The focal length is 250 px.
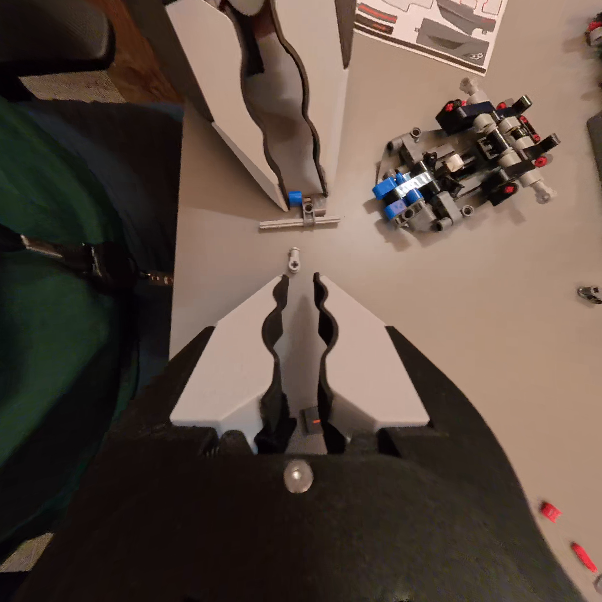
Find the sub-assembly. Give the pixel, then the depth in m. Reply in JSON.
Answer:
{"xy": [308, 210], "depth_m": 0.177}

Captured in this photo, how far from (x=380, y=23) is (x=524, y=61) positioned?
0.390ft

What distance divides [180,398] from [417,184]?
0.18 metres

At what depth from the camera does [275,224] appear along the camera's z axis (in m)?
0.17

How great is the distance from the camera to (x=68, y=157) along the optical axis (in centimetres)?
18.8

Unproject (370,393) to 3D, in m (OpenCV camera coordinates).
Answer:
(0.019, 0.026, 0.070)

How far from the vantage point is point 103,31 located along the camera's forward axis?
0.27m

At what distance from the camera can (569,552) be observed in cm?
15.7

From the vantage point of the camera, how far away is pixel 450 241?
0.594 ft

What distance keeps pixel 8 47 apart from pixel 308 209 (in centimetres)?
35.5

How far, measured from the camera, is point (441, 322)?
6.82 inches

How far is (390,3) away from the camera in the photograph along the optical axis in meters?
0.20

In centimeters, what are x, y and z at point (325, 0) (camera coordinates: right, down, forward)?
(1.0, -12.7, 10.6)

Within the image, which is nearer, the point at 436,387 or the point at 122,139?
the point at 436,387

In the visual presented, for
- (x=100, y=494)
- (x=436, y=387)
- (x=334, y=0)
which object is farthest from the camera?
(x=334, y=0)

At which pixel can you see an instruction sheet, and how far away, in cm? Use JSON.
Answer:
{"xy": [423, 29], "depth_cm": 20.1}

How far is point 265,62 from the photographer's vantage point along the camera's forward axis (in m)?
0.19

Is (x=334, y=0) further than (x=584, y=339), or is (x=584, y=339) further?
(x=584, y=339)

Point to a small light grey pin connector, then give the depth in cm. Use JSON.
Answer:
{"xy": [294, 260], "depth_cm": 16.8}

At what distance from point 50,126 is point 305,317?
306 mm
